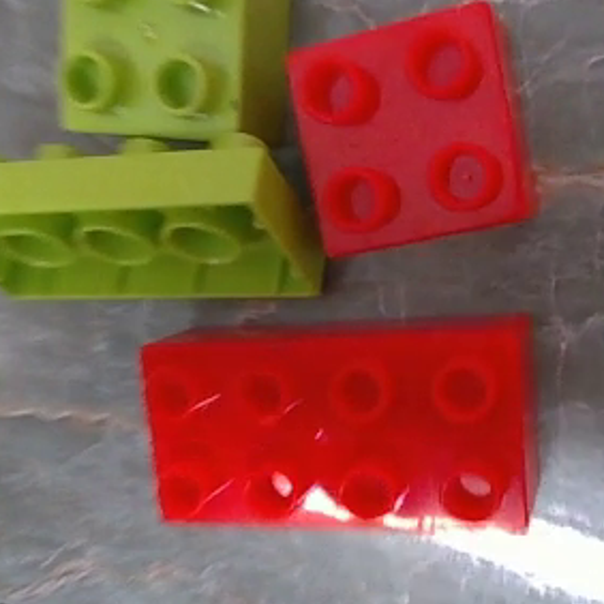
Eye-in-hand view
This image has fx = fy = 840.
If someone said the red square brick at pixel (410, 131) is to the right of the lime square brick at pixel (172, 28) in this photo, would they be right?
yes

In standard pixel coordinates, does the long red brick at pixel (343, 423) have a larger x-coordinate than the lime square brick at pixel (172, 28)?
yes

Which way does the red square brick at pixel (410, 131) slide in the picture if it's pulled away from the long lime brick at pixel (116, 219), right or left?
right

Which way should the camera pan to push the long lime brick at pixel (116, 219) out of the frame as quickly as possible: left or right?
right

